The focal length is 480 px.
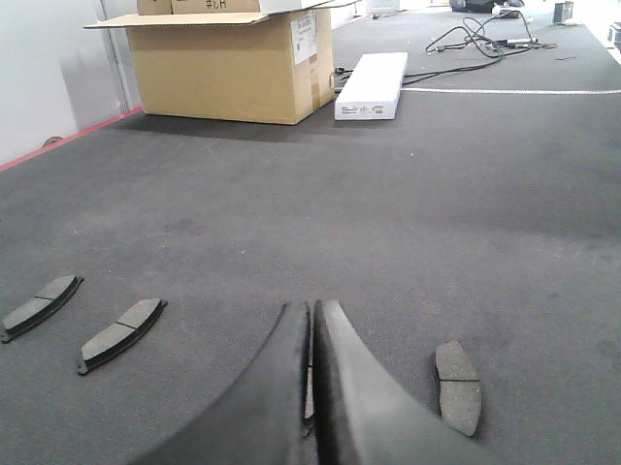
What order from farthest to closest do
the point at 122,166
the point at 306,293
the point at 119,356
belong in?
the point at 122,166 > the point at 306,293 > the point at 119,356

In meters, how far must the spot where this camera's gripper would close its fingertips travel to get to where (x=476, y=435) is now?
0.320

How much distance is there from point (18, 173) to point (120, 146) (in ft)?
0.679

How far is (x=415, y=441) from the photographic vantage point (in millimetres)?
63

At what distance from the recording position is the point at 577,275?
548 millimetres

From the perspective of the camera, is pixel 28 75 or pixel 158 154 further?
pixel 28 75

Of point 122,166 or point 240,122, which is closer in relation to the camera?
point 122,166

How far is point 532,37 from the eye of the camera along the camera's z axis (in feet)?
6.278

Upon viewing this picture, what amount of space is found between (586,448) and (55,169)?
0.996 meters

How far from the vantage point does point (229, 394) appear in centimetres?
7.6

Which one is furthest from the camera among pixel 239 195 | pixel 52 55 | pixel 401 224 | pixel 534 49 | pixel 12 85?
pixel 534 49

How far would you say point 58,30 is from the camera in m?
1.157

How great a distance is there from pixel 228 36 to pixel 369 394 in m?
1.101

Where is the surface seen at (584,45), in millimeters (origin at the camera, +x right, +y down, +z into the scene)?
(952, -601, 1687)

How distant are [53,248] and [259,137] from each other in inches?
19.91

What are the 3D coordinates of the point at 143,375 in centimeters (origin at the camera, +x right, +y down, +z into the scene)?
(-16.1, 15.2, 46.2)

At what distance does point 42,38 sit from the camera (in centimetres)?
111.6

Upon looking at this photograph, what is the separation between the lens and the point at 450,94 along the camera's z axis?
1.264 m

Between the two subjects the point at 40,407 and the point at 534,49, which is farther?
the point at 534,49

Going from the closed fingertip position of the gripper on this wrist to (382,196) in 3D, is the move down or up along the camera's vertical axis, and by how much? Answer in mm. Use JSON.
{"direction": "up", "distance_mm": 63}

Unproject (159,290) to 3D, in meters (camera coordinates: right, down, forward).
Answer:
(-0.184, 0.089, 0.583)

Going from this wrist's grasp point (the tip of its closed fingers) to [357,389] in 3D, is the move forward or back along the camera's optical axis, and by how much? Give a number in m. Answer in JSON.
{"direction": "back", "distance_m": 0.043}

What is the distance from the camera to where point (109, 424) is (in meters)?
0.416

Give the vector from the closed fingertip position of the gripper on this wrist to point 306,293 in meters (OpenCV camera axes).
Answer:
(-0.006, 0.059, 0.435)

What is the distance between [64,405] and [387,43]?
1969 mm

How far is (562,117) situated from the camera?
1.029 m

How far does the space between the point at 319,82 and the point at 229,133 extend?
271 millimetres
